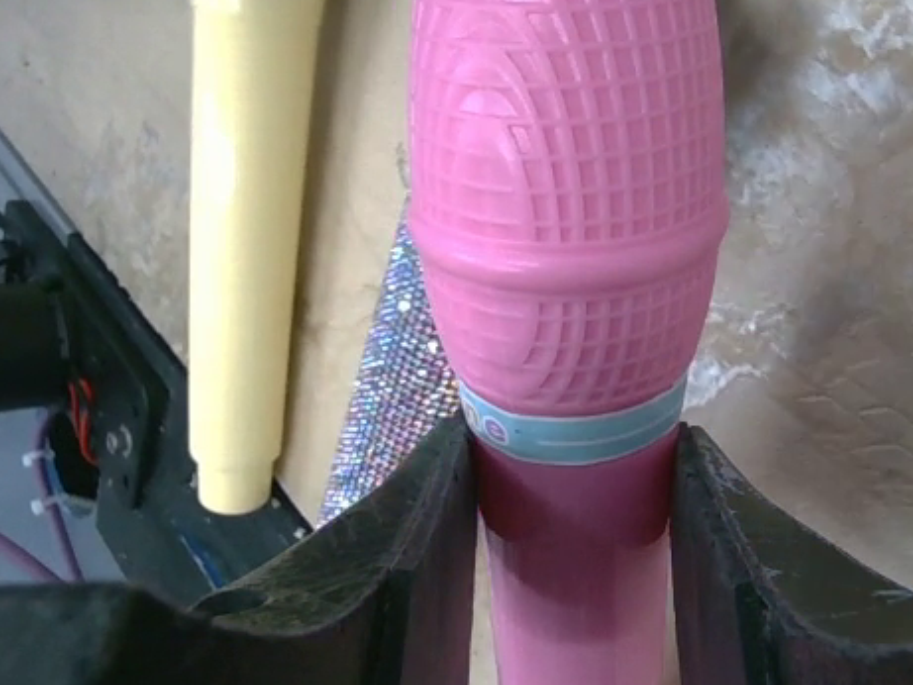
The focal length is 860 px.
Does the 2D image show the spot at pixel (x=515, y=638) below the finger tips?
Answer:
Yes.
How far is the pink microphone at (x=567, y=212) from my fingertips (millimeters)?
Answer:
It measures 63 mm.
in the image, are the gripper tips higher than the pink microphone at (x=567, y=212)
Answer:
No.
